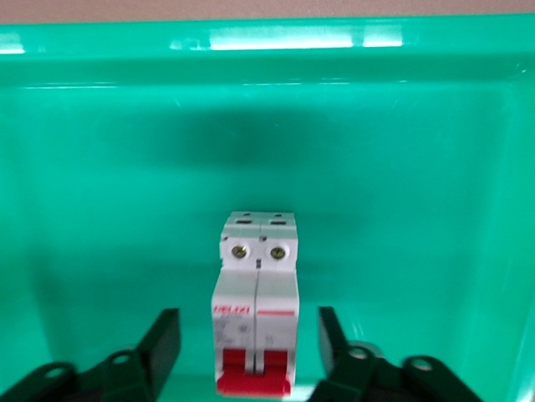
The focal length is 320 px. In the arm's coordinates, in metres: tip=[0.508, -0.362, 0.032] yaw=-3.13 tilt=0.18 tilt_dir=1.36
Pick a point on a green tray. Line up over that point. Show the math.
Green tray: at (385, 130)
Where the gripper would land: (248, 320)
Offset right in the image ≈ 0.072 m
Offset up in the image ≈ 0.091 m
Image right, in the arm's axes = (cos(yaw), sin(yaw)) = (cos(-3.13), sin(-3.13)) = (-1.000, -0.012)
Image up, in the arm's axes = (-sin(yaw), cos(yaw)) = (0.012, -1.000)
Move = offset right × image right + offset up × image up = 0.072 × (-1.000, -0.012) + 0.091 × (0.012, -1.000) = (-0.071, -0.092) m
Goal = tip + move = (0.508, -0.362) + (-0.071, -0.092) = (0.437, -0.454) m
Length of the move = √((-0.071)² + (-0.092)²) = 0.116 m
Lined up already (within 0.02 m)? 0.116 ≥ 0.02, so no
